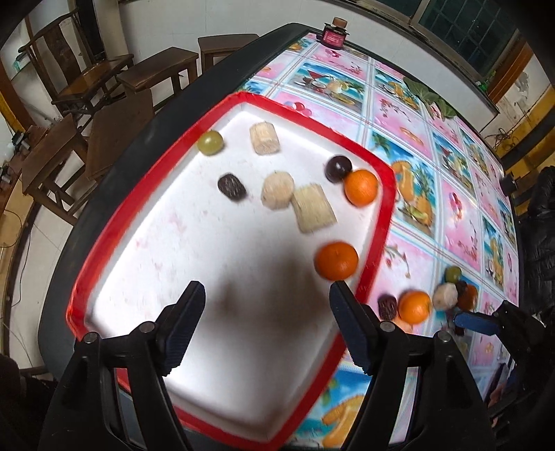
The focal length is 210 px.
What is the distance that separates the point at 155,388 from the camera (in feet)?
0.14

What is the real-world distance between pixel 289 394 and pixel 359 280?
118mm

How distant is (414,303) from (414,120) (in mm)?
352

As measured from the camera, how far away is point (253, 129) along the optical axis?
197 mm

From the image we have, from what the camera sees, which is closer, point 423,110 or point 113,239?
point 113,239

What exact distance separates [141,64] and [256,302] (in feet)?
3.98

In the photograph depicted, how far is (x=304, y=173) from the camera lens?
0.694 ft

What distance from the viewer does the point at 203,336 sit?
0.15 metres

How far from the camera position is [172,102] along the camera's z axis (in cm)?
23.0

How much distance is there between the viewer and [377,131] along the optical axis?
0.27 metres

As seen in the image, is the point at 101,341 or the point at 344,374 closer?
the point at 101,341

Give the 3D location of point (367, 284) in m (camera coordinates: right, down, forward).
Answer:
(0.083, 0.048, 0.159)

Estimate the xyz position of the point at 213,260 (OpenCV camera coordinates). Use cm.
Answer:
(-4.4, 2.7, 17.0)

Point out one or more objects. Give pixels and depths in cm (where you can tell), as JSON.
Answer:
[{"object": "small dark jar", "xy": [334, 35]}, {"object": "green grape", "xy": [210, 142], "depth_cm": 19.1}]

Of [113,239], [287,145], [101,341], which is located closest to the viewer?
[101,341]

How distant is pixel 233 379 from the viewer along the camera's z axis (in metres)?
0.14

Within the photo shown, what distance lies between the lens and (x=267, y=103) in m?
0.21

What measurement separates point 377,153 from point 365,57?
39.4 cm
